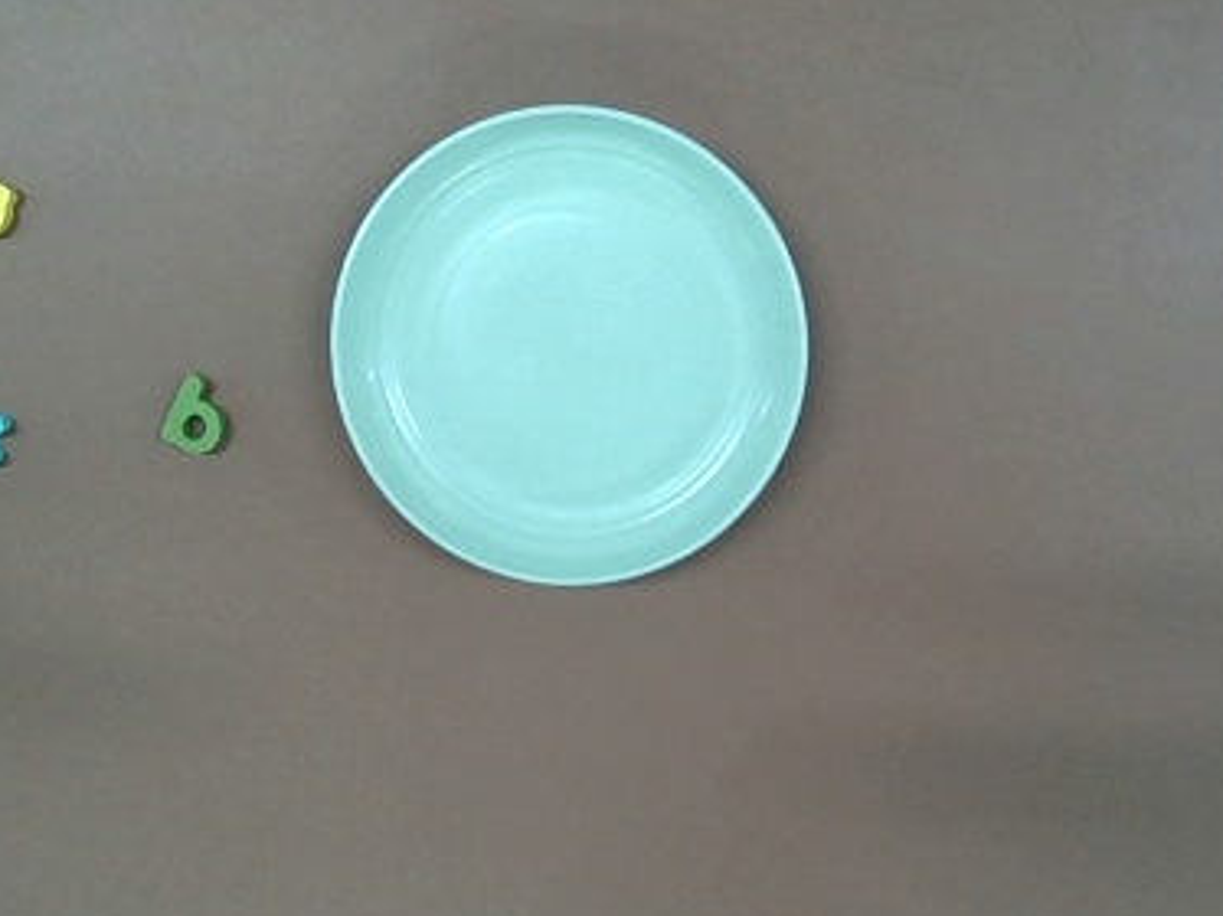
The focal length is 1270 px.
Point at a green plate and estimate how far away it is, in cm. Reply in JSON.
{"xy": [570, 341], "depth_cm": 54.6}
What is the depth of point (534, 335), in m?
0.55
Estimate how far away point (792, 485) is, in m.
0.56
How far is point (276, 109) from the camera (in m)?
0.53
